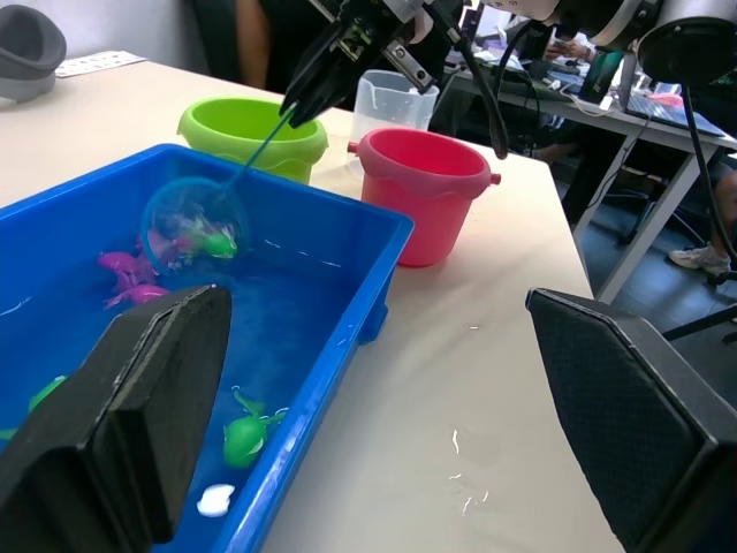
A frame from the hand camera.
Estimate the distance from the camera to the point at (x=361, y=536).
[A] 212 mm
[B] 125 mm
A
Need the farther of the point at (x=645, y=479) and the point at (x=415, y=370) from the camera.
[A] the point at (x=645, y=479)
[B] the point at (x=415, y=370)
B
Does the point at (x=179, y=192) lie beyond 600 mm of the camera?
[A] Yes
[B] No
B
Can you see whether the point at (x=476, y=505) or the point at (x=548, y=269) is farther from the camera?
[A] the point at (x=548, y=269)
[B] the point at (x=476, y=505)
A
